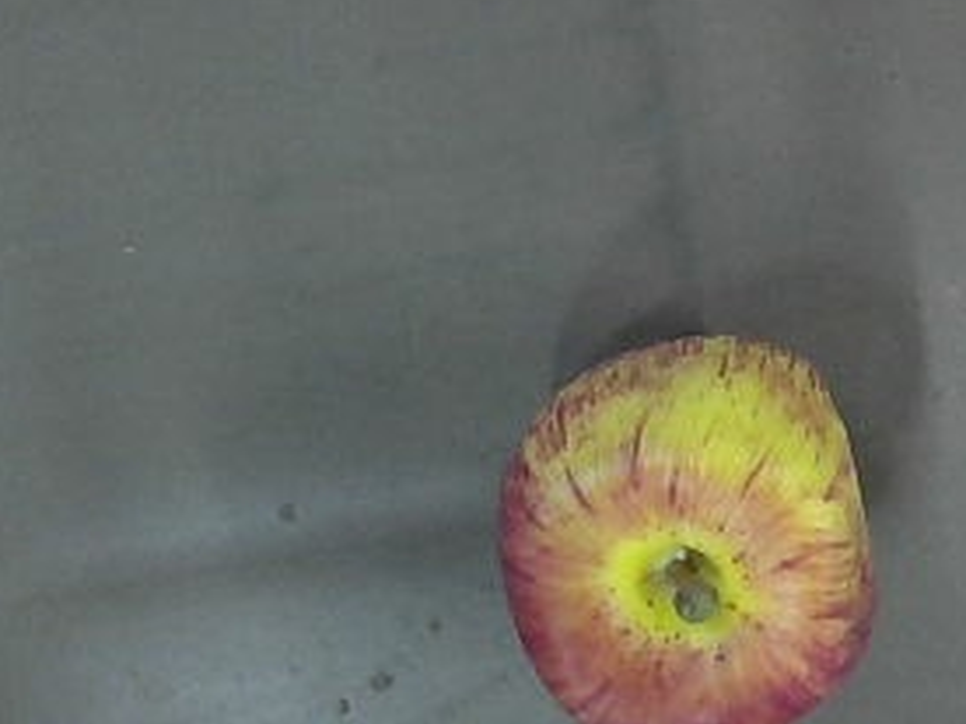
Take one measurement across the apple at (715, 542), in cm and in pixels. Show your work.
True span ≈ 5.9 cm
Edge pixels: (505, 585), (862, 513)
Span in the image = √((862 − 505)² + (585 − 513)²) = 364 px
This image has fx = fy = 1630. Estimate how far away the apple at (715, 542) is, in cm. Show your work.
Depth = focal length × true span / span in the image = 1630 × 5.9 / 364 = 26.4 cm
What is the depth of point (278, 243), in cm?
31.3
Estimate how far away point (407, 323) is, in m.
0.316
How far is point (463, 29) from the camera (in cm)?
30.6
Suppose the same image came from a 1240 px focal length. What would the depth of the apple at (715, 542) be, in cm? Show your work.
Depth = focal length × true span / span in the image = 1240 × 5.9 / 364 = 20.1 cm
